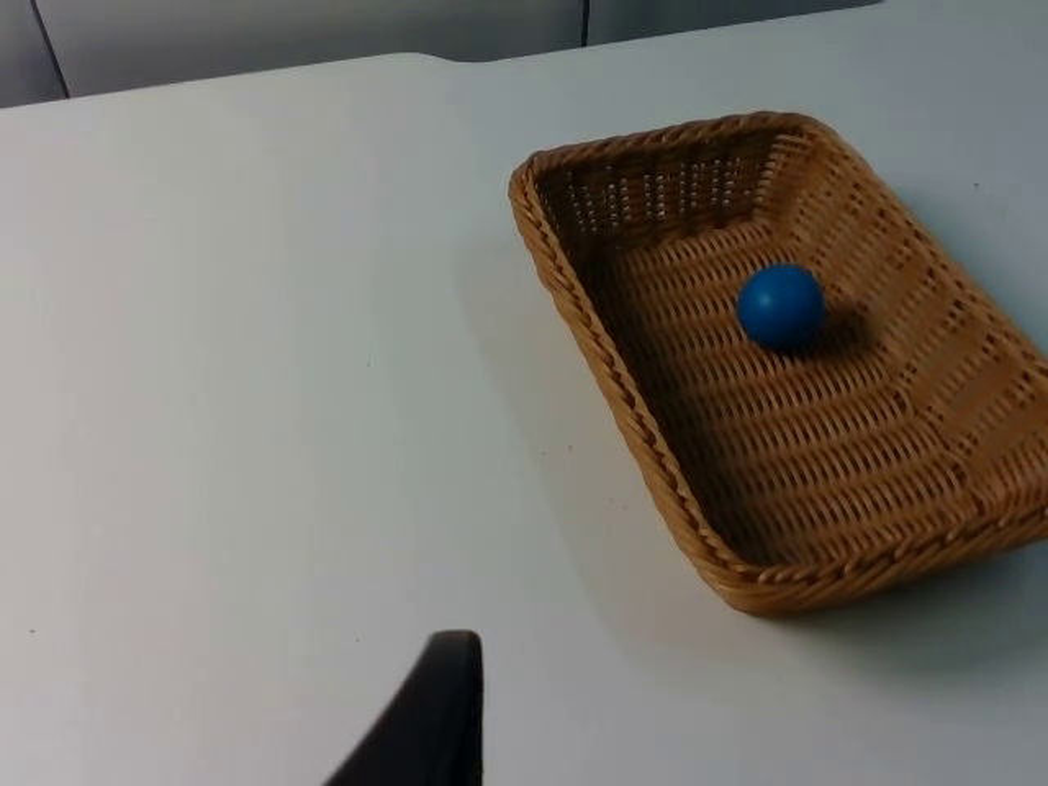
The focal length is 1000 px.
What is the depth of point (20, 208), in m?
0.63
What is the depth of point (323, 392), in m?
0.53
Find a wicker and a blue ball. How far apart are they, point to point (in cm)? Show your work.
Wicker: at (857, 465), depth ≈ 48.9 cm
Blue ball: at (780, 311), depth ≈ 51.2 cm
Gap across the image ≈ 8.3 cm
Depth gap = 51.2 - 48.9 = 2.3 cm
Total distance = √(gap across the image² + depth gap²) = √(8.3² + 2.3²) = 8.6 cm
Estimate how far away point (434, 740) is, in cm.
8.6
